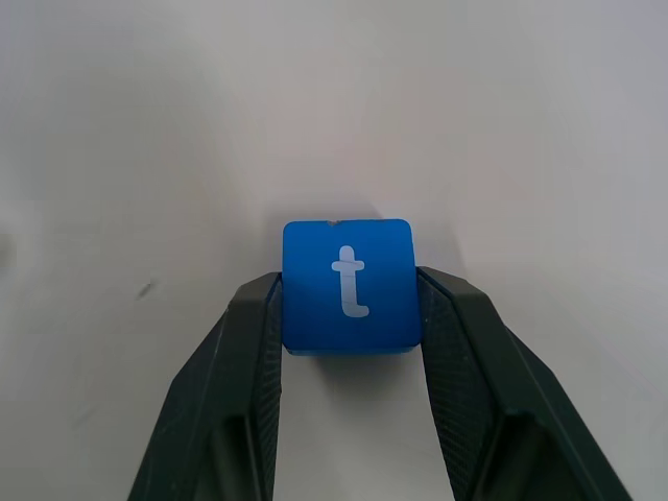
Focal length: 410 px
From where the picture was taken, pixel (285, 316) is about nine centimetres away.
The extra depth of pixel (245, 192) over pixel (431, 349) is five centimetres.
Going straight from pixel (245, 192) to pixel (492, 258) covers eight centimetres.
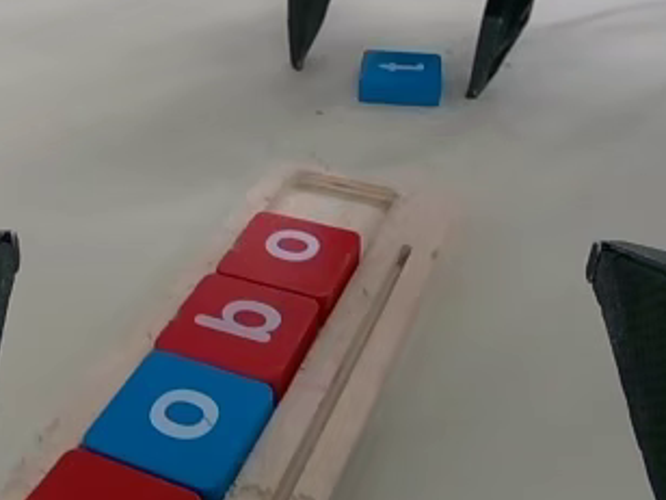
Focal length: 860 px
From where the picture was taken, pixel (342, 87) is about thirty-five centimetres away.
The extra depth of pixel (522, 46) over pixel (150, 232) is thirteen centimetres.
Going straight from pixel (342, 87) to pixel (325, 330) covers sixteen centimetres.
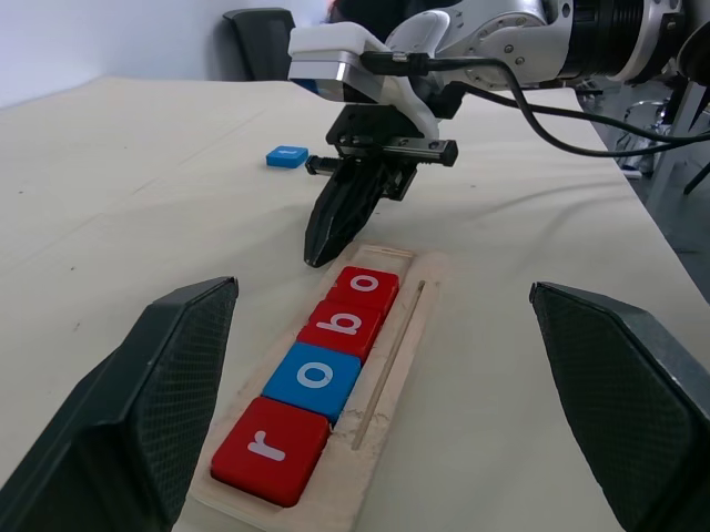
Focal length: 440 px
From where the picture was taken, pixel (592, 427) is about eight centimetres away.
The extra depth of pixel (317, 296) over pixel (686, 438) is seventeen centimetres.
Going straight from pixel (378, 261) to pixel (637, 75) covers twenty-one centimetres.
